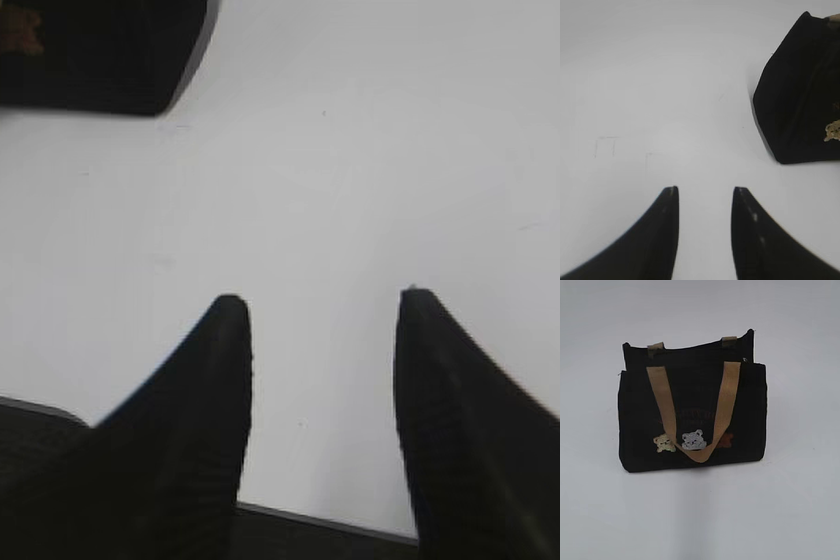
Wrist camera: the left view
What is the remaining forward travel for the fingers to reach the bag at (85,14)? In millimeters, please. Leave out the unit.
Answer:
294
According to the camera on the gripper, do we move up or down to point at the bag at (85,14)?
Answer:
up
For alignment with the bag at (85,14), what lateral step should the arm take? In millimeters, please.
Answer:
left by 130
